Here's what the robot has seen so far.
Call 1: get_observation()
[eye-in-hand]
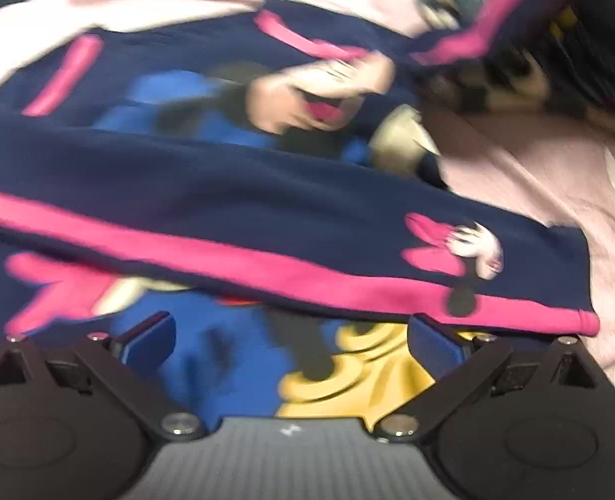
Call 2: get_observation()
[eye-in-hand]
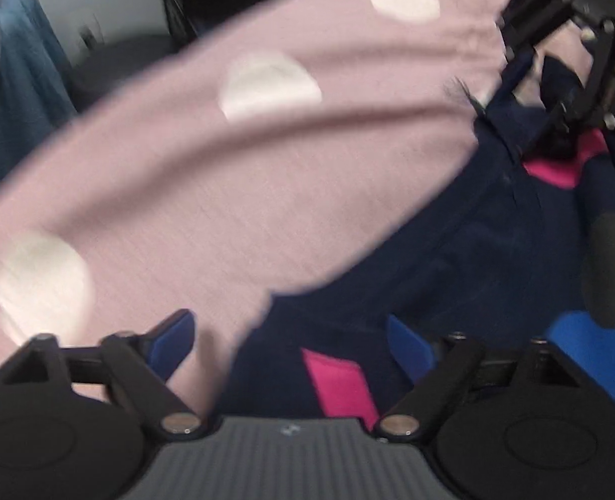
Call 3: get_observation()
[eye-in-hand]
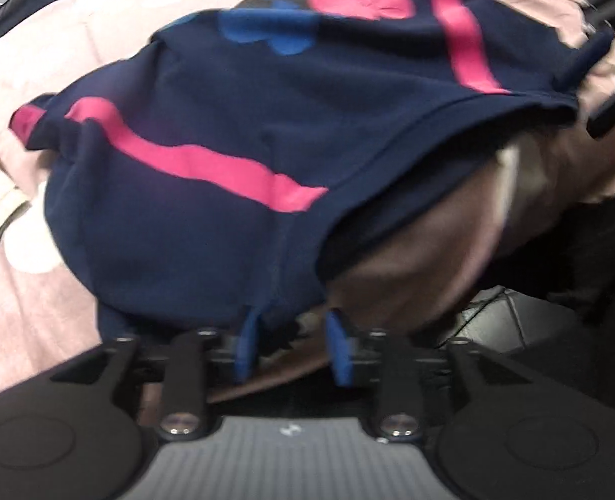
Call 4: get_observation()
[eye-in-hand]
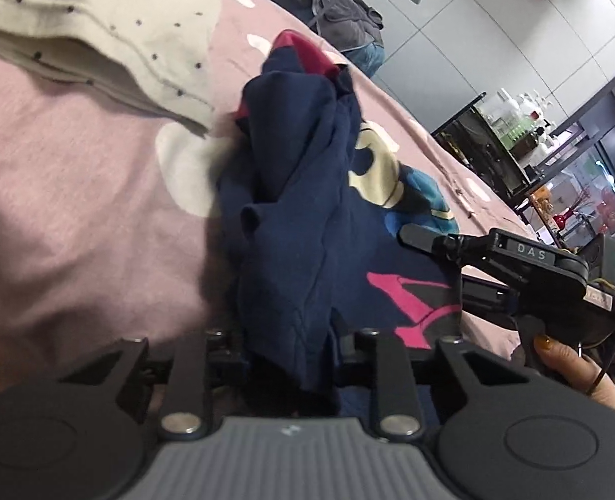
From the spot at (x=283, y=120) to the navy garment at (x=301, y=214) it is 5 cm.
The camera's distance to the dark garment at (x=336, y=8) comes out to 91 cm.
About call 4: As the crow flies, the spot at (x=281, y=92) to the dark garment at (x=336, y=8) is 97 cm.
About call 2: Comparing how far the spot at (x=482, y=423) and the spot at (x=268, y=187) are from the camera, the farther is the spot at (x=268, y=187).
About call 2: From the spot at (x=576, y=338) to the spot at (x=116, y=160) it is 27 cm.
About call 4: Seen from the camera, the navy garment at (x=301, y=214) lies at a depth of 15 cm.
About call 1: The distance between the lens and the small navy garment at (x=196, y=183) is 21 cm.
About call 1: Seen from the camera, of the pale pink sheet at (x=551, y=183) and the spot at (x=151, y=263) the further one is the pale pink sheet at (x=551, y=183).
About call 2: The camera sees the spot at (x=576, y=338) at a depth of 15 cm.
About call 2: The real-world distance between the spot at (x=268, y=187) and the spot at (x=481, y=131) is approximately 14 cm.
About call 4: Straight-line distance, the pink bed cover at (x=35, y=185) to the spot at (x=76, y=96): 6 cm.
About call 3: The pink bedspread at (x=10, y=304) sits 17 cm from the camera.
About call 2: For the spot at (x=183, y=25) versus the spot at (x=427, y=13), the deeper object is the spot at (x=183, y=25).
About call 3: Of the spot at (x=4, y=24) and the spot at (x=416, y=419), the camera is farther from the spot at (x=4, y=24).
